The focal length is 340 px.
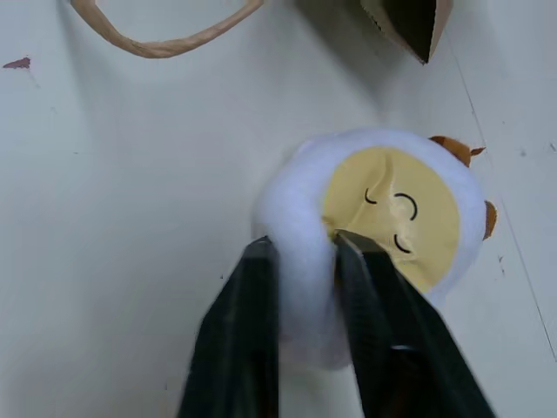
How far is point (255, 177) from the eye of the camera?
13.1cm

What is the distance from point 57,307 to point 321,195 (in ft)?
0.27

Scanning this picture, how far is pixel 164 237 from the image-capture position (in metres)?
0.11

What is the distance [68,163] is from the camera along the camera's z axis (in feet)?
0.35

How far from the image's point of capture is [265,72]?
0.14m

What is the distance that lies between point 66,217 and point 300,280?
72mm

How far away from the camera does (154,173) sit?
115mm

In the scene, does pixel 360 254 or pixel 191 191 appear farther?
pixel 191 191

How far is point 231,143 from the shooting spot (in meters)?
0.13

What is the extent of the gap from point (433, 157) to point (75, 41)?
0.13 m

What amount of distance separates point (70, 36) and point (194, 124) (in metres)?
0.05

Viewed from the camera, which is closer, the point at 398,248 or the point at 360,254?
the point at 360,254

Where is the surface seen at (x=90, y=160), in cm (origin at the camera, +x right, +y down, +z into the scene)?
(-5.8, -1.5, 10.9)

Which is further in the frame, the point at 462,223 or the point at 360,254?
the point at 462,223

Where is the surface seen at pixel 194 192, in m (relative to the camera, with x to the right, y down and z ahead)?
(-0.027, -0.006, 0.119)

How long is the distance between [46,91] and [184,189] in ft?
0.17

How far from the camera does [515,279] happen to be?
188mm

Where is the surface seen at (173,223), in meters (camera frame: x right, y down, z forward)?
(-0.033, 0.005, 0.113)

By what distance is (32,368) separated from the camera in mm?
90

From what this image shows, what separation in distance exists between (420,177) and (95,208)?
105mm

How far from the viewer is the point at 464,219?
11.3cm
